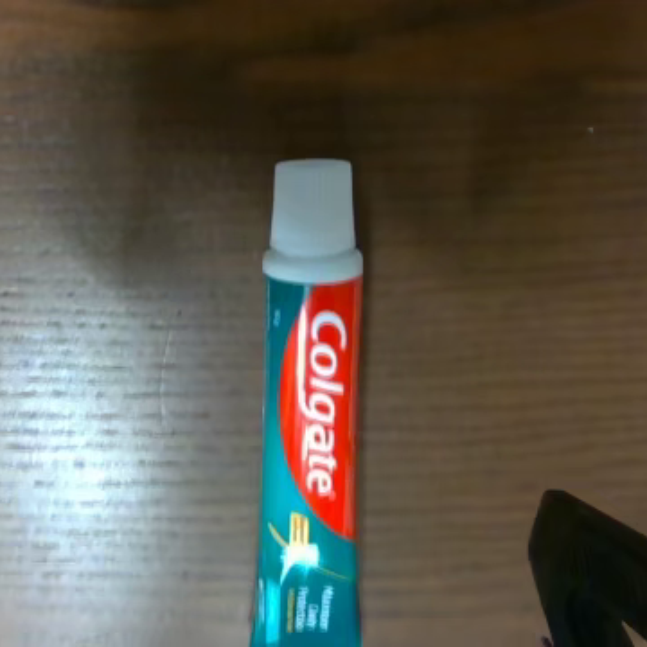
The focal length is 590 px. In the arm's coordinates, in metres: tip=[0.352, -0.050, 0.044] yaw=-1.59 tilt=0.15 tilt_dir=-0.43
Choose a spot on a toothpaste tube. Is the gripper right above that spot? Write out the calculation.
Toothpaste tube: at (313, 261)
Going straight down, the gripper lands at: (229, 391)
Gap right in the picture: about 0.017 m
Gap up in the picture: about 0.038 m
Picture right, in the arm's axes = (cos(yaw), sin(yaw)) = (cos(-1.59), sin(-1.59)) = (-0.019, -1.000)
Picture up, in the arm's axes = (-sin(yaw), cos(yaw)) = (1.000, -0.019)
Move = gap right * picture right + gap up * picture up = 0.017 * (-0.019, -1.000) + 0.038 * (1.000, -0.019) = (0.038, -0.018) m
Target = tip + move = (0.352, -0.050) + (0.038, -0.018) = (0.390, -0.068) m
Length of the move = sqrt(0.038^2 + (-0.018)^2) = 0.042 m
Lined up (within 0.02 m)? 0.042 >= 0.02, so no
